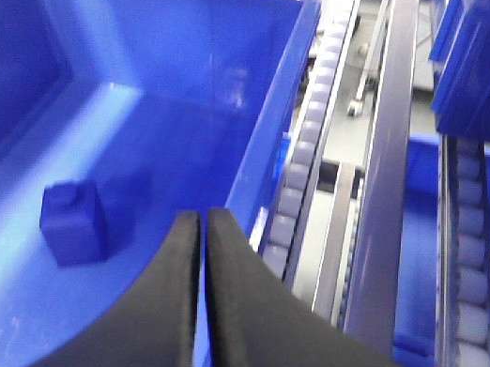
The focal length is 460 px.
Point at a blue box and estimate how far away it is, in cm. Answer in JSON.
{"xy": [71, 219], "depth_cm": 39.5}
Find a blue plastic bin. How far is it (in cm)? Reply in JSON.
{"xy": [145, 83], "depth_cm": 60.4}
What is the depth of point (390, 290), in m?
0.40
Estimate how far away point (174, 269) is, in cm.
9.1
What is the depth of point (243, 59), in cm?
52.5
